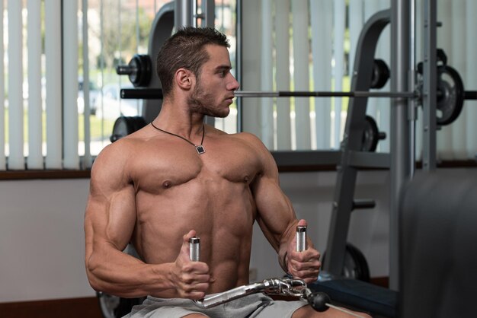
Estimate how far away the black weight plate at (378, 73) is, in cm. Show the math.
Edges: (381, 58), (377, 89)
Physical size: about 13.5 cm
Apparent size = sqrt((381 - 377)^2 + (89 - 58)^2) = 31 px
Focal length: about 760 px
Depth = focal length * physical size / apparent size = 760 * 13.5 / 31 = 331.0 cm
